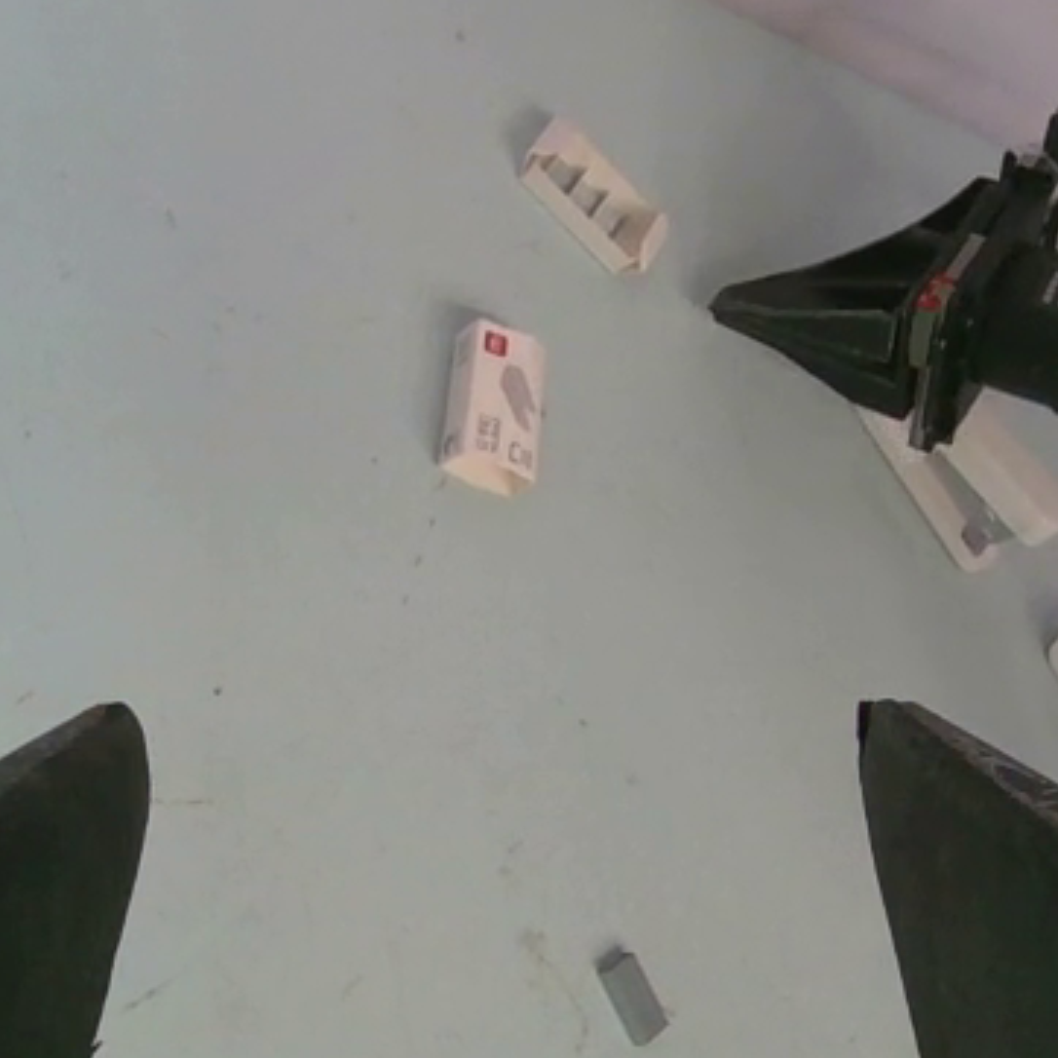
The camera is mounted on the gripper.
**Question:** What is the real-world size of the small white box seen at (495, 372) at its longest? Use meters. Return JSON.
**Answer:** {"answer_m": 0.058}

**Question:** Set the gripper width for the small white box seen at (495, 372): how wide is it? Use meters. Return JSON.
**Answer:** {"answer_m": 0.033}

